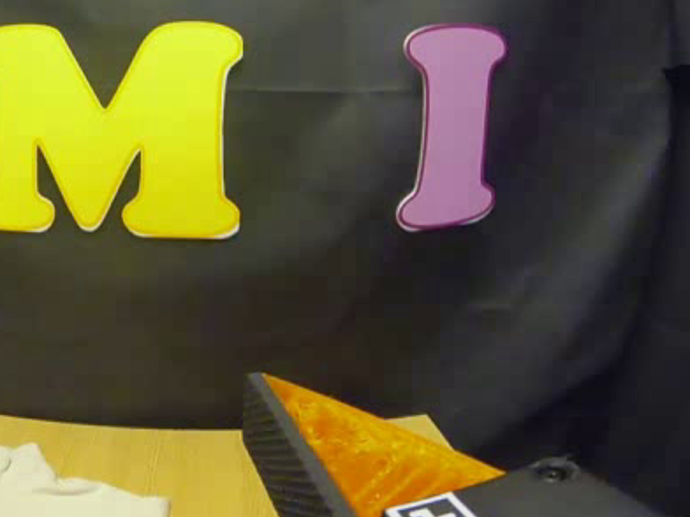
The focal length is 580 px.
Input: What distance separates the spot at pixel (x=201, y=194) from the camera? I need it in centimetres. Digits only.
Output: 69.6
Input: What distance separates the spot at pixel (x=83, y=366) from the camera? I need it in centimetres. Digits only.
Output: 74.5
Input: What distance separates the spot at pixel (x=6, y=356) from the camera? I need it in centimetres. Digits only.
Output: 70.4
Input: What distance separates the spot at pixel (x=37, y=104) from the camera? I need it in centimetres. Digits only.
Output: 59.9
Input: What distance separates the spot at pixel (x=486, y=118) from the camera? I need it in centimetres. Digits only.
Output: 76.6
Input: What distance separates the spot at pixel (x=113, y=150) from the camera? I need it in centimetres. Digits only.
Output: 64.6
